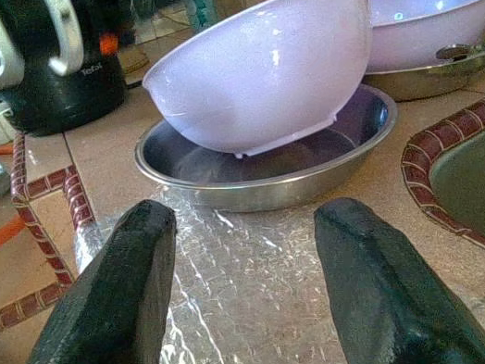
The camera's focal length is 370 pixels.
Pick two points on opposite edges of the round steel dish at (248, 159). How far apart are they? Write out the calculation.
Actual span ~ 12.7 cm
Edge pixels: (149, 178), (388, 134)
Span in the image = sqrt((388 - 149)**2 + (178 - 134)**2) = 243 px
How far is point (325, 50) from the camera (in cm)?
18.4
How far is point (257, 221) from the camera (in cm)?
20.8
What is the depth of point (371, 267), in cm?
6.8
